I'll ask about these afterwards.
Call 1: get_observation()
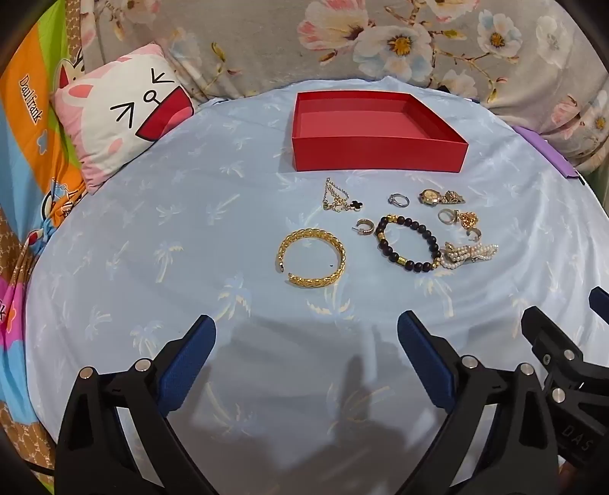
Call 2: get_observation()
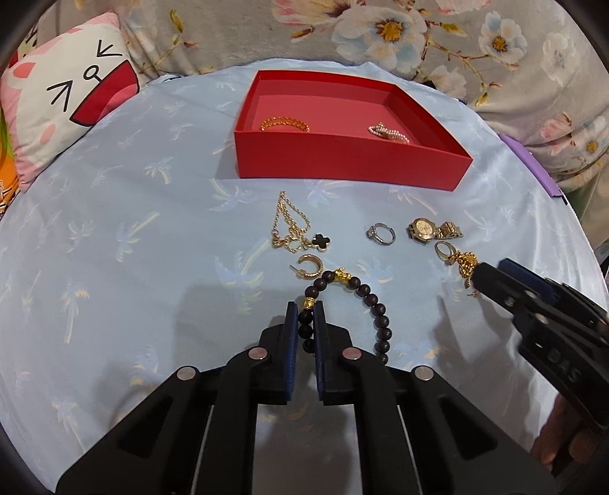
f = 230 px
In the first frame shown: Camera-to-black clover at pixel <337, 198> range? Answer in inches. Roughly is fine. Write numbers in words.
Ten inches.

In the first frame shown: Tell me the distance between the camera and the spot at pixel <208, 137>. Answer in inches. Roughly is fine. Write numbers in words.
Sixteen inches.

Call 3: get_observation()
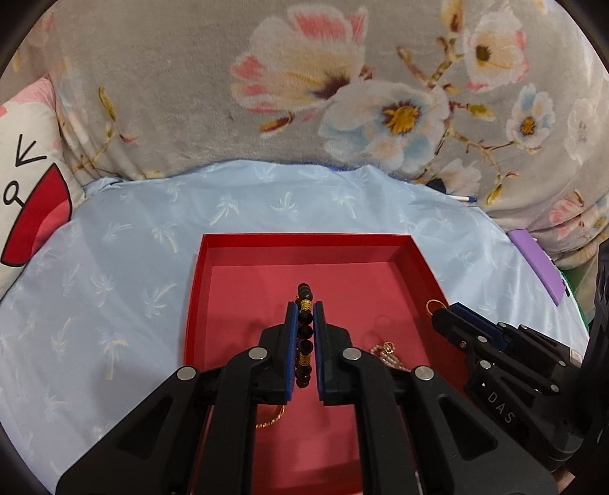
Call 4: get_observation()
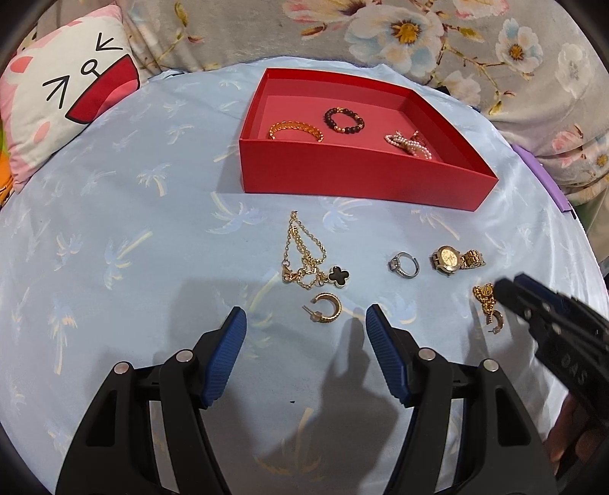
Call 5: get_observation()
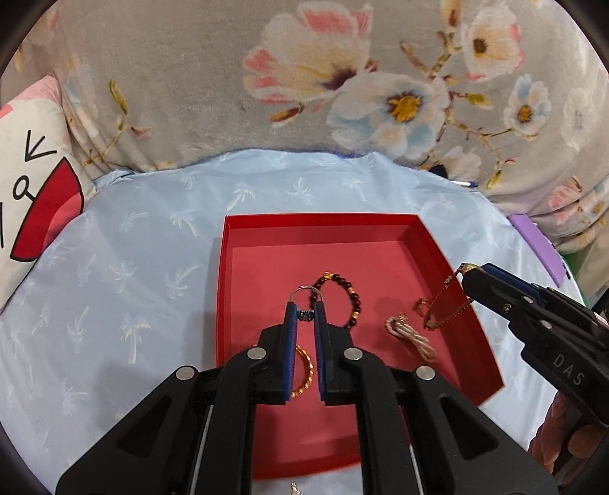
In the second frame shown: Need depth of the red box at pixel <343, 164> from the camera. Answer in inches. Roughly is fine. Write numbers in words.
Eight inches.

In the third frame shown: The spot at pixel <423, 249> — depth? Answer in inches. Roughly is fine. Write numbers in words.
Twelve inches.

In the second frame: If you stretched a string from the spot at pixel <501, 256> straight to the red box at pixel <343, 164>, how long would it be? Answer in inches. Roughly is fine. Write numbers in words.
Eight inches.

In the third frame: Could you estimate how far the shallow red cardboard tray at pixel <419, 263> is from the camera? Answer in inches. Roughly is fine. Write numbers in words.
Ten inches.

